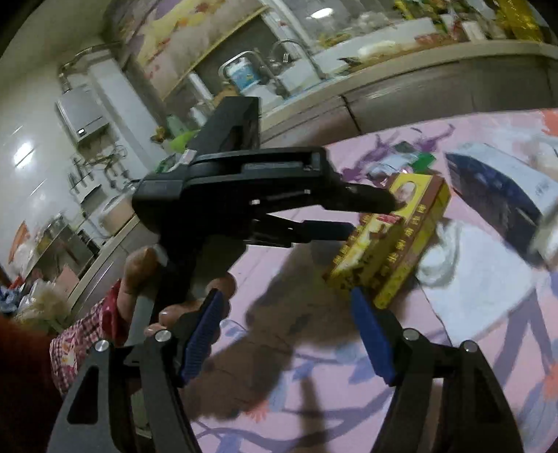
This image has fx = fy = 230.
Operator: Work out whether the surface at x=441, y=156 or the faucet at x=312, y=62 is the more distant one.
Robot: That would be the faucet at x=312, y=62.
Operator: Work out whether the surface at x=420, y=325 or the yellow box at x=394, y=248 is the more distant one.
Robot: That would be the yellow box at x=394, y=248.
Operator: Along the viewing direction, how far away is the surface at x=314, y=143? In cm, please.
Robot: It's about 67.5cm away.
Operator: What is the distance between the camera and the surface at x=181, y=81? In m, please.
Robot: 1.199m, roughly.
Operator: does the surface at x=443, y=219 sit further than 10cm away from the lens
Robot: Yes.
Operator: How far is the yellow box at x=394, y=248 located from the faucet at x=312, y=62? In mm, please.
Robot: approx 1000mm
